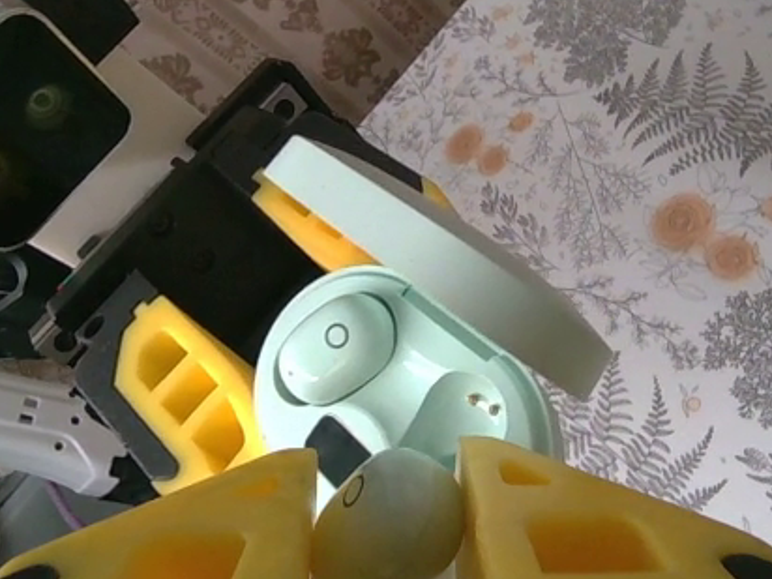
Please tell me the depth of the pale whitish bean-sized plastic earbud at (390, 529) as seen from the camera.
Approximately 0.079 m
